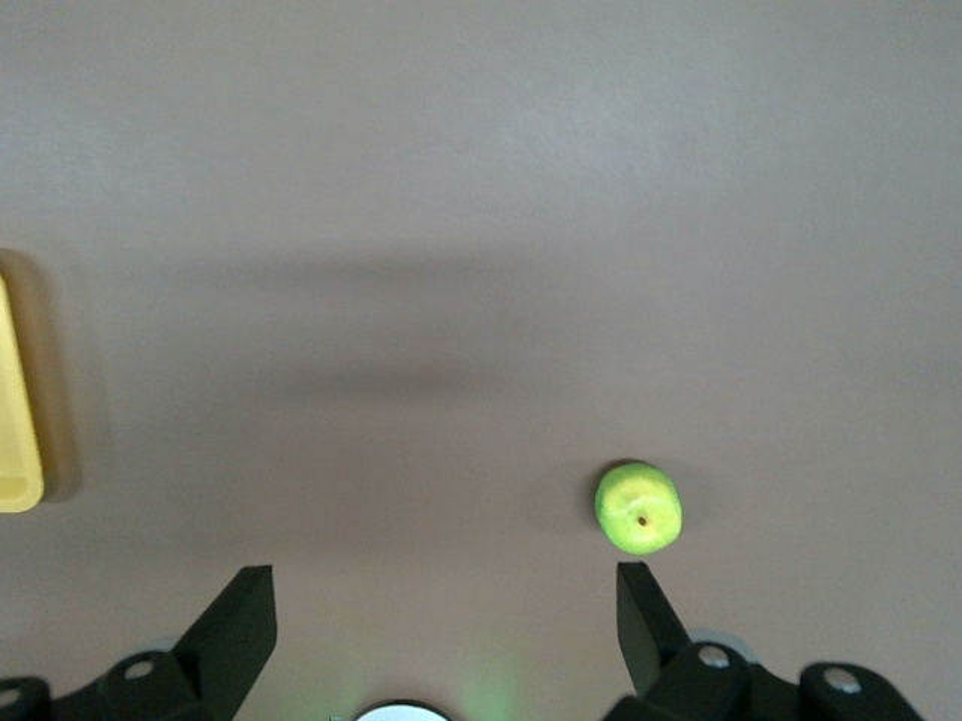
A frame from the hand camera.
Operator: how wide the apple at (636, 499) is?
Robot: 3.0 in
